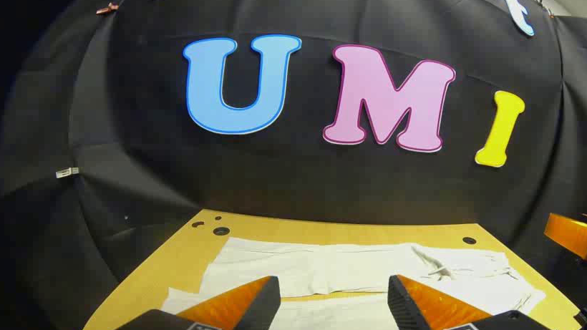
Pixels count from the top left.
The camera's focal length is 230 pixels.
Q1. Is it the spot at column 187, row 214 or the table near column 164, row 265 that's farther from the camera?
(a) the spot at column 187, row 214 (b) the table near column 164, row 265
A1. (a)

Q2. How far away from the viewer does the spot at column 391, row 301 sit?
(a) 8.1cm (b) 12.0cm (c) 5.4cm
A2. (b)

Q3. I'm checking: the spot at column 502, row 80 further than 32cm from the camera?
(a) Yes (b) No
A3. (a)

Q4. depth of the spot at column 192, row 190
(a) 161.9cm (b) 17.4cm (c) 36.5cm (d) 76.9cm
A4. (d)

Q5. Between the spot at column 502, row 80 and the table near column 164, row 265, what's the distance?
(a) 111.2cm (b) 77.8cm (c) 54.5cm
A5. (a)

